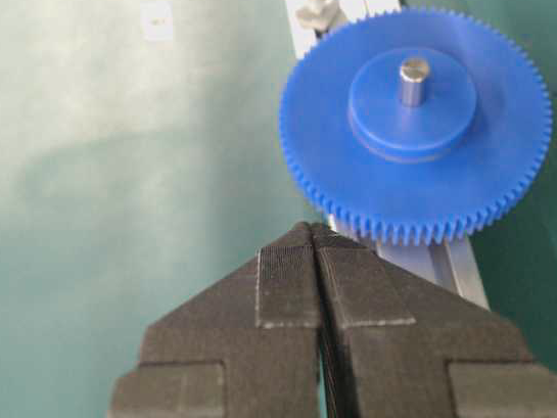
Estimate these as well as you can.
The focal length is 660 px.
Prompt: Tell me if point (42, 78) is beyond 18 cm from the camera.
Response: Yes.

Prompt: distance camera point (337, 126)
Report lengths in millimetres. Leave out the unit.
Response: 296

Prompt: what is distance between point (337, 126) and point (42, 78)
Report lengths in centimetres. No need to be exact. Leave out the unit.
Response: 21

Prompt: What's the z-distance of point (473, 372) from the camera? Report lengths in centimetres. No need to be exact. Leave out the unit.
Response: 8

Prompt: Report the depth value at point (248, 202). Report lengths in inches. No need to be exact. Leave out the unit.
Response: 14

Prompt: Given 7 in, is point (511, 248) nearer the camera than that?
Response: No.

